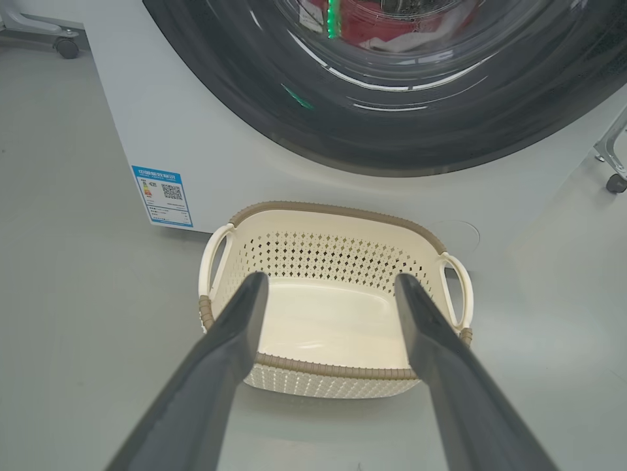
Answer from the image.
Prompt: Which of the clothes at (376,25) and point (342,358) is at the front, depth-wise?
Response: the clothes at (376,25)

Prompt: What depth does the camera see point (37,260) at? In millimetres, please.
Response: approx. 432 mm

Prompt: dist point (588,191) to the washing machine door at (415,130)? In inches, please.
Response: approx. 31.0 in

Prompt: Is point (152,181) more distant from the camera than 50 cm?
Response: no

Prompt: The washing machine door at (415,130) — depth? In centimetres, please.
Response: approx. 28.6 cm

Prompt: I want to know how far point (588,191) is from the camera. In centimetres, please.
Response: approx. 76.5 cm

